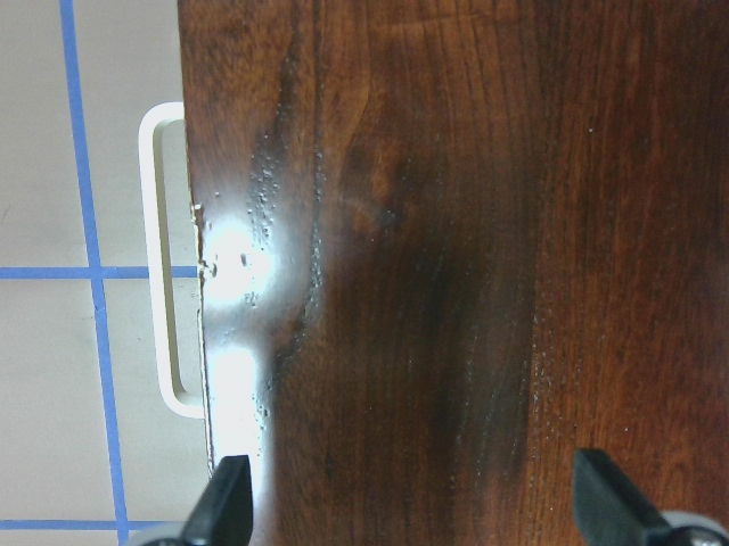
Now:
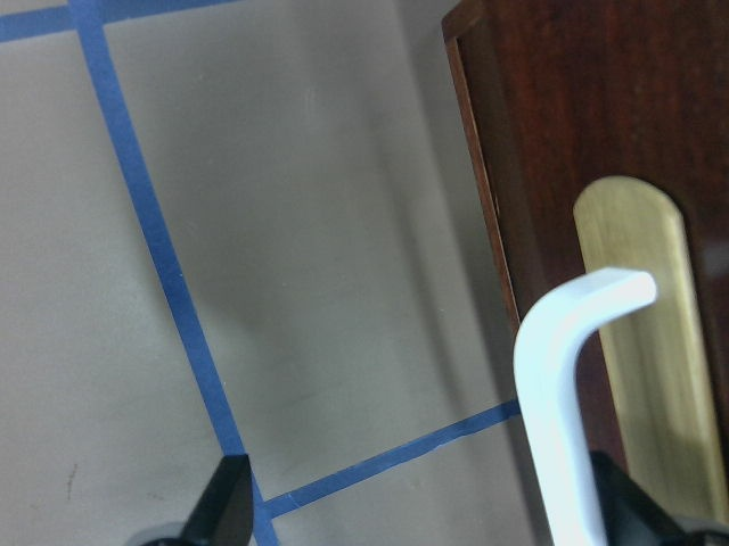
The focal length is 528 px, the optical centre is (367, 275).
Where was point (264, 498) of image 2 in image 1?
[101, 265]
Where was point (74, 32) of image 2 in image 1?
out of view
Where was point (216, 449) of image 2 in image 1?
[81, 226]
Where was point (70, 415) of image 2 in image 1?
[12, 178]
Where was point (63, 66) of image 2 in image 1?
out of view
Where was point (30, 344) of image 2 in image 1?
[1, 134]
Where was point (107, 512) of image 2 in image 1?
[19, 238]
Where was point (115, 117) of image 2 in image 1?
[67, 23]
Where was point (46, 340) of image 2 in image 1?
[9, 134]
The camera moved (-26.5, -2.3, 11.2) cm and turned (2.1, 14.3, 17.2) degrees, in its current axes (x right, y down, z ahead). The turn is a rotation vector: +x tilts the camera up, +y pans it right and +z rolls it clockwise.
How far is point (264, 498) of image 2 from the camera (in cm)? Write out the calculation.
In image 1: (101, 265)
Lens distortion: small
Without the rotation = (101, 265) rotated by (-2.1, -14.3, -17.2) degrees = (-77, 400)
Shift in x = -77 - 264 = -341 px
Pixels from centre = -77 - 367 = -444 px
Depth = (focal length * move right - pixels from centre * move ahead) / shift = (528 * (-26.5) - (-444) * 11.2) / (-341) = (-13992 - (-4972.8)) / (-341) = -9019.2 / (-341) = 26.4 cm
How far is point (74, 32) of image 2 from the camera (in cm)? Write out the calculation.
In image 1: out of view, so can't triangulate
Depth ~ 22.0 cm
